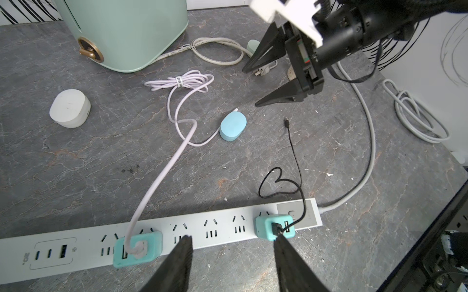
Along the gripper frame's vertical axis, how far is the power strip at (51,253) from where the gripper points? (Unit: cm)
Down by 10.0 centimetres

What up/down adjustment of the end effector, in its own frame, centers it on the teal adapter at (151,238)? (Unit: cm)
Down by 7.7 centimetres

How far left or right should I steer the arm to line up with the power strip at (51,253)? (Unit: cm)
Left by 21.0 centimetres

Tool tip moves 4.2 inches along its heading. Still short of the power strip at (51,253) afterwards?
No

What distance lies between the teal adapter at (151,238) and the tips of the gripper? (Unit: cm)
13.0 centimetres

